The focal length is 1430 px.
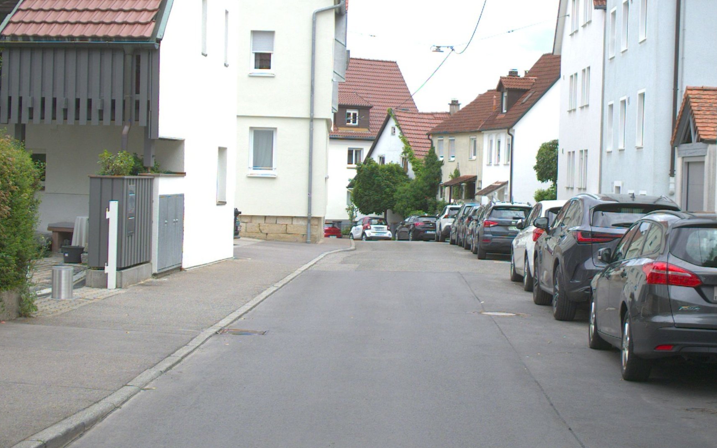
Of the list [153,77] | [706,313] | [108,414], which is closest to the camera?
[108,414]

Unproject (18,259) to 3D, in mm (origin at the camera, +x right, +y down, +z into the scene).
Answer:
(-3418, 358, 14277)

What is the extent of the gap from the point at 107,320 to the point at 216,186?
35.8 ft

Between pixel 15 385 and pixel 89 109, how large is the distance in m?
13.2

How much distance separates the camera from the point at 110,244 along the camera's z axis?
68.4 ft

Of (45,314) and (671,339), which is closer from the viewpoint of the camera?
(671,339)

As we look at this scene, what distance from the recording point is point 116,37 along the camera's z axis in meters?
22.9

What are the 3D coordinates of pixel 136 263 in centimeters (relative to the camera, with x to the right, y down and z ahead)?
(-325, 57, 2085)

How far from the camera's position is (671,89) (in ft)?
114

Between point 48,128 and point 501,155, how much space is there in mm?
53613

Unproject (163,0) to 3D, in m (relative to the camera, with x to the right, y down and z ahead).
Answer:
(-3.20, -3.65, 23.33)

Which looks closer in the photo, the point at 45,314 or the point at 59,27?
the point at 45,314

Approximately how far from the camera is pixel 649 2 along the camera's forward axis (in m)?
38.3

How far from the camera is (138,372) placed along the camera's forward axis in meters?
11.7

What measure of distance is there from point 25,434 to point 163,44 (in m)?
15.0

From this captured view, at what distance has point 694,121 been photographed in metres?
31.5

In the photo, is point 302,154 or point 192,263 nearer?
point 192,263

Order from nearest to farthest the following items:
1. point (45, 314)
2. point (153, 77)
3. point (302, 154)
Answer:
1. point (45, 314)
2. point (153, 77)
3. point (302, 154)

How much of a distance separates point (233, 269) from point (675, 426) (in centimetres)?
1688

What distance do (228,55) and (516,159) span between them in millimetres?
48254

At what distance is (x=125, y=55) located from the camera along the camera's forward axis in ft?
74.9

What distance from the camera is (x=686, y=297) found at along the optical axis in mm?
11486

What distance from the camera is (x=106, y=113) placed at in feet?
75.3
